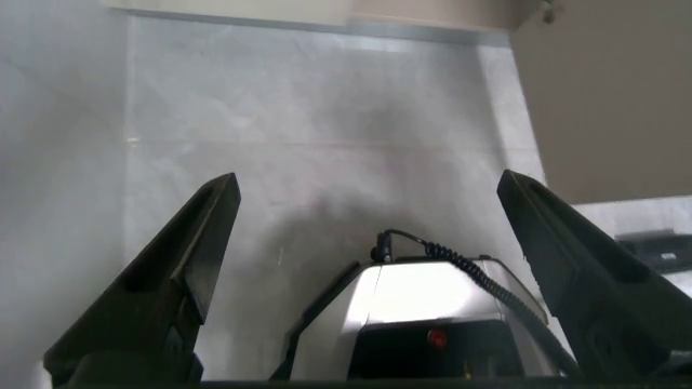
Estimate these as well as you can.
Query: Figure out the depth difference between the spot at pixel (227, 165) and the closer spot at pixel (604, 101)
[cm] Digits only.
Result: 14.8
Query: How far is the spot at pixel (601, 65) from me, looking through this camera? [cm] Digits only.
Result: 61.0
Query: Say how far the spot at pixel (601, 65) is from the spot at pixel (604, 101). [cm] Digits only.
Result: 6.2
Query: Measure the spot at pixel (444, 124) to the spot at pixel (420, 353), straight line. [cm] Digits only.
Result: 54.9
